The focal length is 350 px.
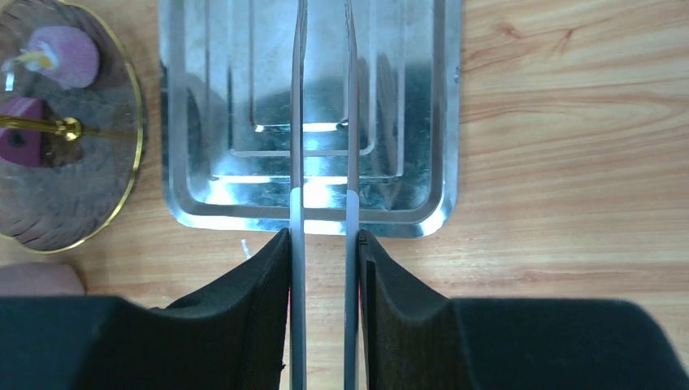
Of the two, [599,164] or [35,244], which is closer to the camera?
[599,164]

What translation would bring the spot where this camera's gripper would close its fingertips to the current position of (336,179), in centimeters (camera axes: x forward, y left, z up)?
(14.1, -0.2, 3.1)

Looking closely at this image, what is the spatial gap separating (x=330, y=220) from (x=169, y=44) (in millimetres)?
219

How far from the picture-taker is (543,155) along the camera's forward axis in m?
0.252

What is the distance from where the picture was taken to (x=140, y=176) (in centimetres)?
33.9

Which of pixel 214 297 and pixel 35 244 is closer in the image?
pixel 214 297

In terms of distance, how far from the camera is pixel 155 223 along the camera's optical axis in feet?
1.109

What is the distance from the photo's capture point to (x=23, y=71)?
34.9cm

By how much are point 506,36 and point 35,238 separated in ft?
1.506

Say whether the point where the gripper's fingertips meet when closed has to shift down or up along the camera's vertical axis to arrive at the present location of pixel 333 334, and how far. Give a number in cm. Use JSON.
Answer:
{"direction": "down", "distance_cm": 10.1}

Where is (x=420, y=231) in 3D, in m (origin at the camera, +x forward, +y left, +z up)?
(0.267, -0.060, -0.029)

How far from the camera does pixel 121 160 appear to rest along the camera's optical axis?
0.341 metres

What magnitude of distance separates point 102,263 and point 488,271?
37.0 cm

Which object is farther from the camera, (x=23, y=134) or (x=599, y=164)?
(x=23, y=134)

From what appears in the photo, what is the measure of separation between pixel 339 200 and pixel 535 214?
149 mm

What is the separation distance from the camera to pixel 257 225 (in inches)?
11.99

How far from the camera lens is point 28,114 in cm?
35.2

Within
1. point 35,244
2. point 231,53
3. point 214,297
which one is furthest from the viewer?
point 35,244

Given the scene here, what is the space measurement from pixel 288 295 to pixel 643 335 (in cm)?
10.3

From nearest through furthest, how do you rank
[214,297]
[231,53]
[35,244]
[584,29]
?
[214,297] → [584,29] → [231,53] → [35,244]

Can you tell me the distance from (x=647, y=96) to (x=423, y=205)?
0.166 m

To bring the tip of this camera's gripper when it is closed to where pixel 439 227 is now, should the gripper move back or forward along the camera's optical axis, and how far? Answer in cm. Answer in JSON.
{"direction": "forward", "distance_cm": 11.4}

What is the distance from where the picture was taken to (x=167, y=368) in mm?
45

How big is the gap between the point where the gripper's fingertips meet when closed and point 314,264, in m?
0.157

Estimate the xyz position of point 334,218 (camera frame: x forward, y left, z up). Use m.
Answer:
(0.288, 0.006, -0.021)

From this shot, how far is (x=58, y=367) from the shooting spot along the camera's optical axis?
0.099 ft

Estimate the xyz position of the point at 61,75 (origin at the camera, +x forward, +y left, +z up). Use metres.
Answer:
(0.320, 0.259, 0.109)
